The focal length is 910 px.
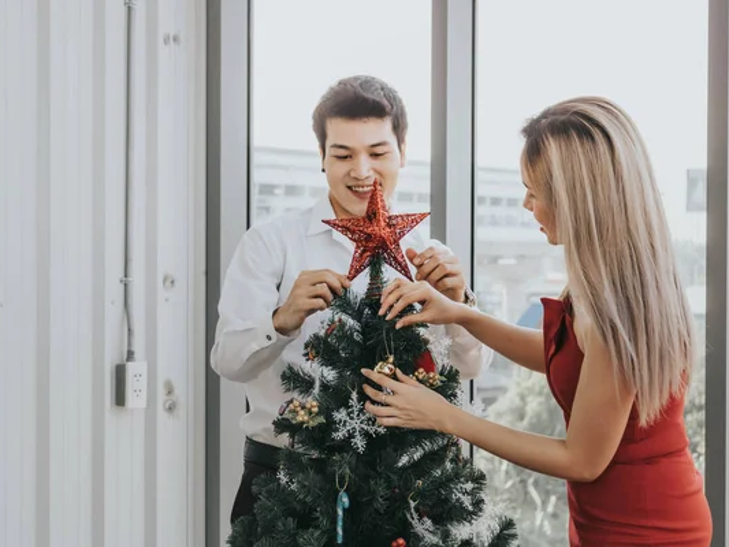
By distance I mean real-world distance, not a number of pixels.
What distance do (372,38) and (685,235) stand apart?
106 centimetres

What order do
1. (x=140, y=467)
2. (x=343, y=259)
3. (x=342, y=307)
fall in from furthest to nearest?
(x=140, y=467) > (x=343, y=259) > (x=342, y=307)

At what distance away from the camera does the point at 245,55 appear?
8.81 ft

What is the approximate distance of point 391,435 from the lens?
155cm

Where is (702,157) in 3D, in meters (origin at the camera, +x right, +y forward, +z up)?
(0.84, 2.25, 0.29)

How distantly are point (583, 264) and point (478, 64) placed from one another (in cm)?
115

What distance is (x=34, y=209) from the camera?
7.08 feet

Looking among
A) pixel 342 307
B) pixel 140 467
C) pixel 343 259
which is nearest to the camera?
pixel 342 307

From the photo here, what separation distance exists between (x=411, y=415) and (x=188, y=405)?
49.2 inches

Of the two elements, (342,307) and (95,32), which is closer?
(342,307)

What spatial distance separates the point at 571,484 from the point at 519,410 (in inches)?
31.9

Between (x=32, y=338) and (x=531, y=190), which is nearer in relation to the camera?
(x=531, y=190)

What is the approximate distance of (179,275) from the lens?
2.59 metres

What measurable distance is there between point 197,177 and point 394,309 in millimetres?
1253

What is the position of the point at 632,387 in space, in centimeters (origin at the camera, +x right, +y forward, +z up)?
(45, 154, -19)

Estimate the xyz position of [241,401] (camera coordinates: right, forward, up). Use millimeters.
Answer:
(-355, 2627, -369)

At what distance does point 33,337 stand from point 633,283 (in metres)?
1.38

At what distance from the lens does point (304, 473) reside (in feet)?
4.90

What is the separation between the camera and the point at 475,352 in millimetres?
1959

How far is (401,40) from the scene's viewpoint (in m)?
2.65

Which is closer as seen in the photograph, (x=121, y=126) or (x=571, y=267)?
(x=571, y=267)

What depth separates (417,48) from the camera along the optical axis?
2.62 m

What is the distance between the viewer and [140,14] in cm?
247
